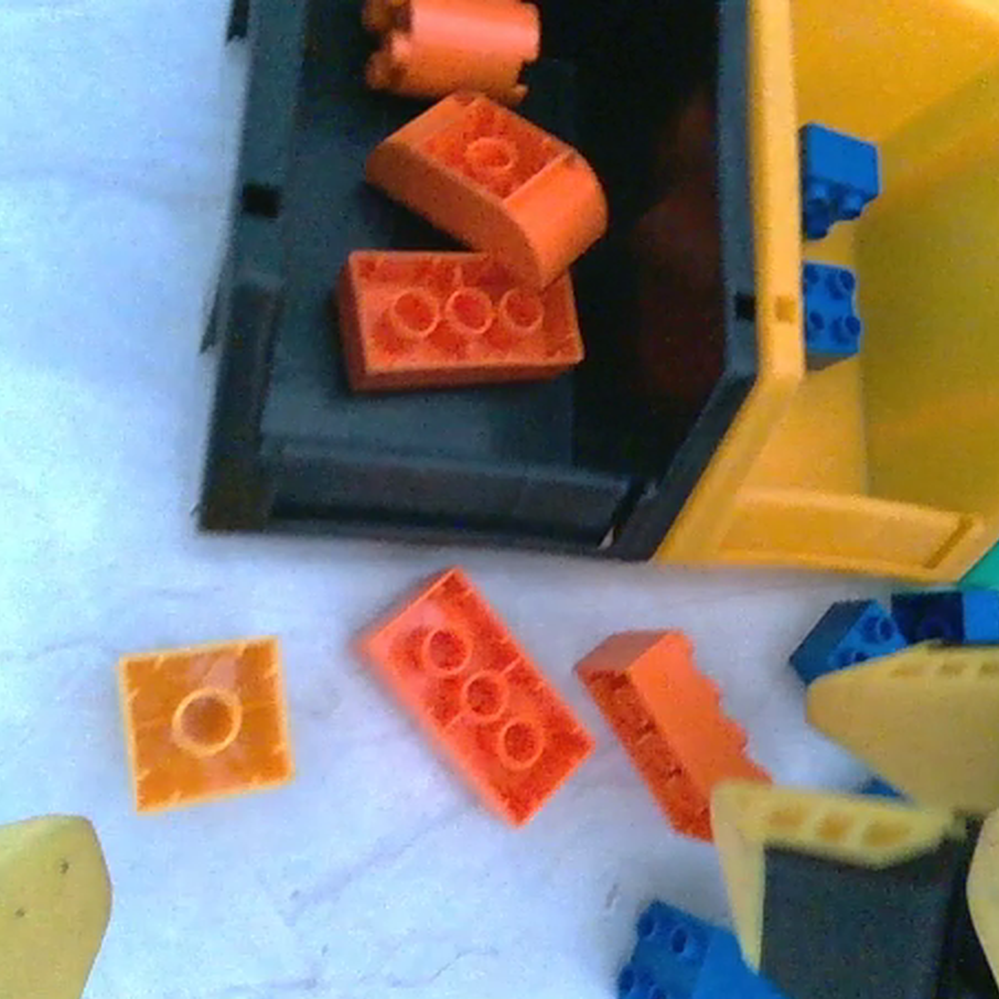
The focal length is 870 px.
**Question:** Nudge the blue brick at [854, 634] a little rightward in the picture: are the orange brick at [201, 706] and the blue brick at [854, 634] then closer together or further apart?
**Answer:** further apart

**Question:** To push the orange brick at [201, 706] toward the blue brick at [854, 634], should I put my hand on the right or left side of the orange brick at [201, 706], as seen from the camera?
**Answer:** left

